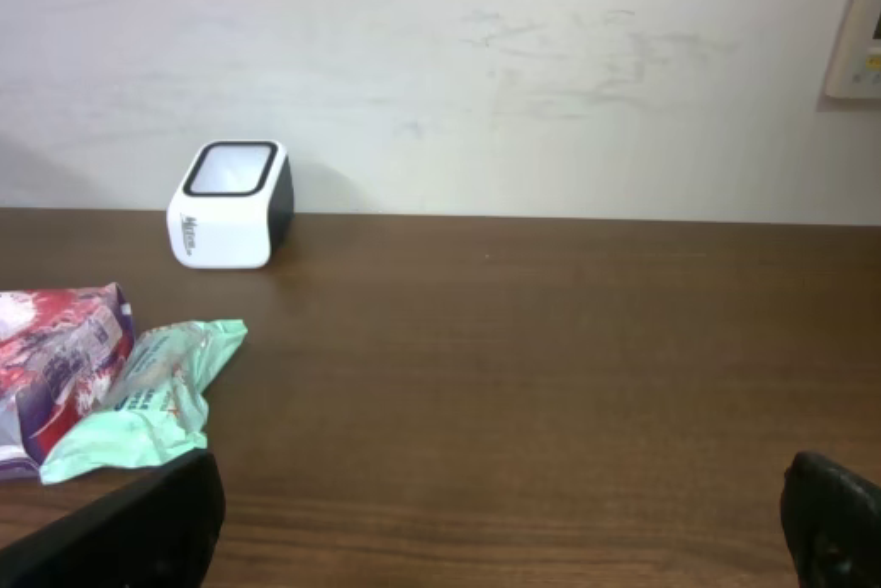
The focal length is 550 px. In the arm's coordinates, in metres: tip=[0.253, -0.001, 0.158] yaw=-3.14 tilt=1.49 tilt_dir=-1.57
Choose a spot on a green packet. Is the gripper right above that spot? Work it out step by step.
Green packet: at (131, 435)
Where the gripper would land: below the image
Offset right in the image: about -0.196 m
Offset up in the image: about 0.148 m
Image right, in the arm's axes = (cos(yaw), sin(yaw)) = (cos(-3.14), sin(-3.14)) = (-1.000, -0.002)
Image up, in the arm's axes = (-sin(yaw), cos(yaw)) = (0.002, -1.000)
Move = offset right * image right + offset up * image up = -0.196 * (-1.000, -0.002) + 0.148 * (0.002, -1.000) = (0.196, -0.148) m
Goal = tip + move = (0.253, -0.001) + (0.196, -0.148) = (0.449, -0.149) m
Length of the move = sqrt(0.196^2 + (-0.148)^2) = 0.246 m
Lined up (within 0.02 m)? 0.246 >= 0.02, so no
